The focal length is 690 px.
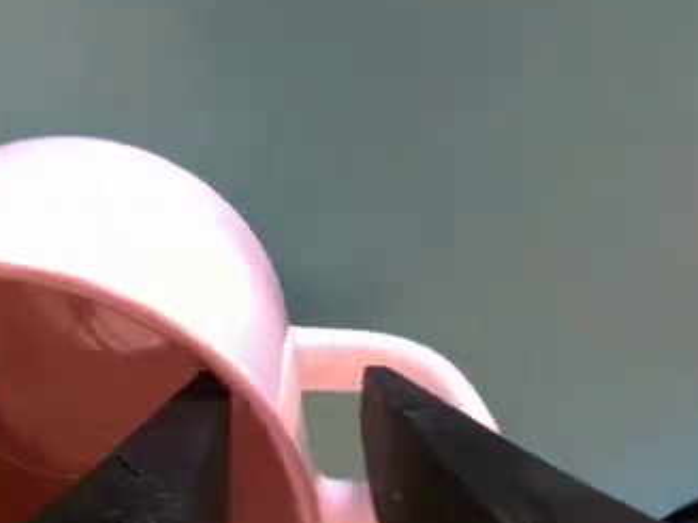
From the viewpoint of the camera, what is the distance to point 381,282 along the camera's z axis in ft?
0.630

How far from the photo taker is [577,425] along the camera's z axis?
215 millimetres

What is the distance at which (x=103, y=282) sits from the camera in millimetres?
90

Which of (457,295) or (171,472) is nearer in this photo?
(171,472)

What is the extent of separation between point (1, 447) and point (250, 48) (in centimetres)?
11.2

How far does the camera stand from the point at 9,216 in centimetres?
10.0

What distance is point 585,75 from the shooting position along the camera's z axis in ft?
0.609

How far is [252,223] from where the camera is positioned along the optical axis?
0.594 feet

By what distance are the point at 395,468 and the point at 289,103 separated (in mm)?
110

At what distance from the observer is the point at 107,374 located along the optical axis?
0.164 metres

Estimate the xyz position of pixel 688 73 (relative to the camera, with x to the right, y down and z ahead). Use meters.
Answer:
(0.085, -0.047, 0.190)

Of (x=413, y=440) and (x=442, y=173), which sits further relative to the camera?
(x=442, y=173)

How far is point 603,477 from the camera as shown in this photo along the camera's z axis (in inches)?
8.70

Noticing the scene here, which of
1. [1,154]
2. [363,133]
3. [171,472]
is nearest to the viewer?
[171,472]

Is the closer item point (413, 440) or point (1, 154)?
point (413, 440)

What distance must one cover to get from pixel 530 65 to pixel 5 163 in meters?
0.128

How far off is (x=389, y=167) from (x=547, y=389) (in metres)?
0.082

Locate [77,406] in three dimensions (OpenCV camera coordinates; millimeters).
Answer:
(-66, 35, 160)

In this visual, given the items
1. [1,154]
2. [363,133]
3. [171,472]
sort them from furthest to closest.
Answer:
[363,133] → [1,154] → [171,472]

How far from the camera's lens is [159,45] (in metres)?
0.165

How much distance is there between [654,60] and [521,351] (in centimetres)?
8.2

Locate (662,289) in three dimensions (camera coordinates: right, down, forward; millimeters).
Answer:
(86, 8, 207)

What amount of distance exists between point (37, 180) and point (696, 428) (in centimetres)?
20.0
